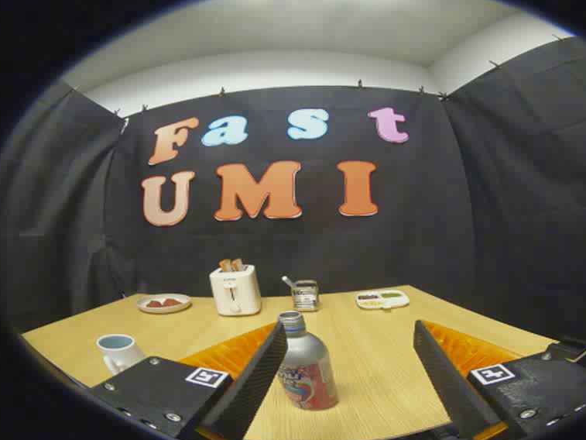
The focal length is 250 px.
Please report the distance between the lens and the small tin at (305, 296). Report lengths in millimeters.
The camera is 707 millimeters from the small tin at (305, 296).

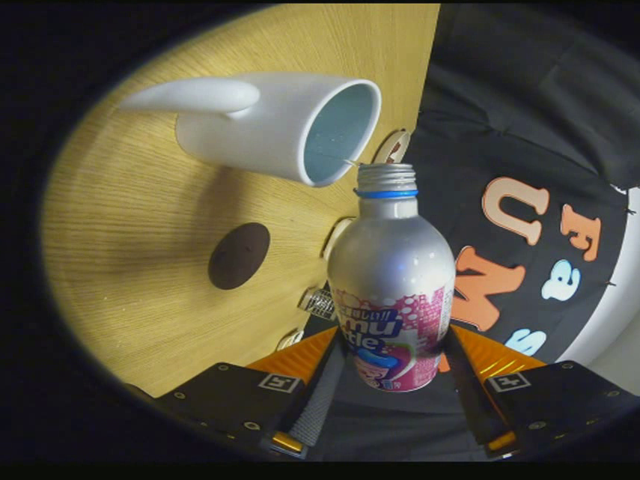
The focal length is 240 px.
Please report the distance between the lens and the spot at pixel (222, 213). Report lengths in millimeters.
The camera is 247 millimeters from the spot at pixel (222, 213).

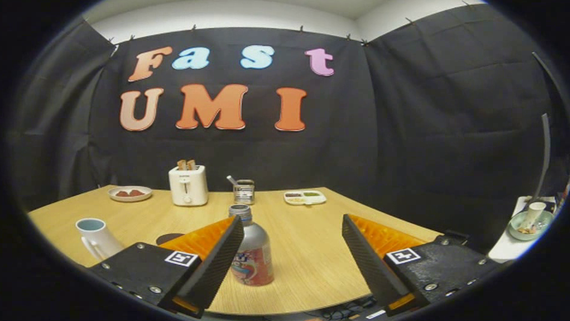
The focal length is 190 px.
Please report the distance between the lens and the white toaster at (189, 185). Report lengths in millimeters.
The camera is 650 millimeters from the white toaster at (189, 185).

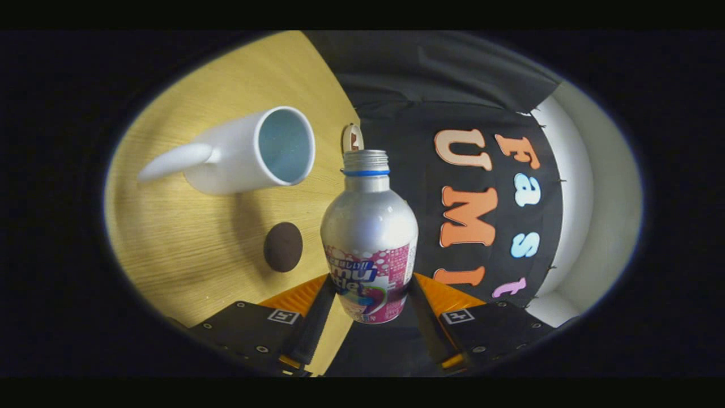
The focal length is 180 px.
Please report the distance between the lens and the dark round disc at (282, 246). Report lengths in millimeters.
The camera is 292 millimeters from the dark round disc at (282, 246).

